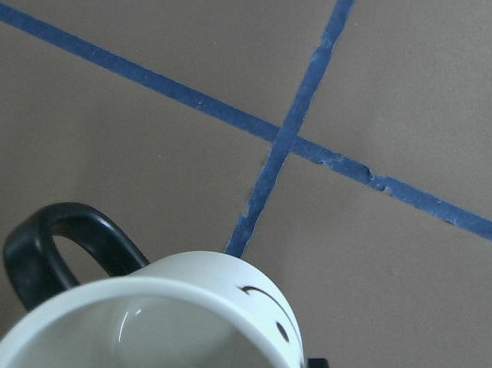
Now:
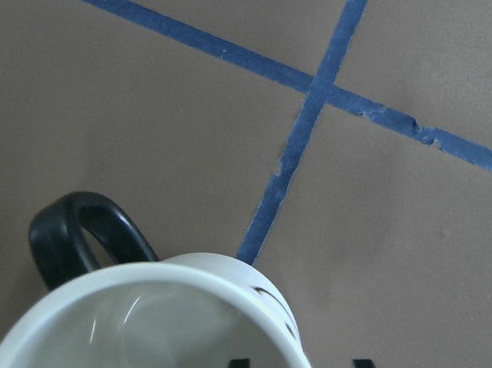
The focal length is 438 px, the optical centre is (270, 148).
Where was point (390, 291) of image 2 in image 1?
[343, 323]
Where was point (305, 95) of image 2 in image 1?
[272, 144]
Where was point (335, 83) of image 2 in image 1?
[299, 134]
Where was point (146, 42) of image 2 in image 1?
[130, 93]
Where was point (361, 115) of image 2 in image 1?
[321, 163]
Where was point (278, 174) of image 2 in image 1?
[245, 215]
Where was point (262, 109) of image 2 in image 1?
[233, 156]
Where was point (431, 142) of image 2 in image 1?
[382, 189]
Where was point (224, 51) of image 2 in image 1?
[200, 103]
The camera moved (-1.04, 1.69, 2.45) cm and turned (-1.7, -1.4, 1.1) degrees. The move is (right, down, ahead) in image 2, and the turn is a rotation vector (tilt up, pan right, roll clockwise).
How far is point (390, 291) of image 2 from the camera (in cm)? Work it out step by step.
In image 1: (343, 323)
Lens distortion: small
Corrected for the turn = (343, 323) rotated by (1.7, 1.4, -1.1) degrees = (356, 307)
Disparity in x = 356 − 390 = -34 px
Pixels from centre = 356 − 270 = 86 px
Depth = (focal length × move right − pixels from centre × move ahead) / disparity = (438 × (-1.04) − 86 × 2.45) / (-34) = (-455.52 − 210.7) / (-34) = -666.22 / (-34) = 19.6 cm
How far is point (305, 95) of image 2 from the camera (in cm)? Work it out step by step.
In image 1: (272, 144)
Lens distortion: small
Corrected for the turn = (272, 144) rotated by (1.7, 1.4, -1.1) degrees = (283, 131)
Disparity in y = 131 − 95 = 36 px
Pixels from centre = 131 − 148 = -17 px
Depth = (focal length × move down − pixels from centre × move ahead) / disparity = (438 × 1.69 − (-17) × 2.45) / 36 = (740.22 − (-41.65)) / 36 = 781.87 / 36 = 21.7 cm
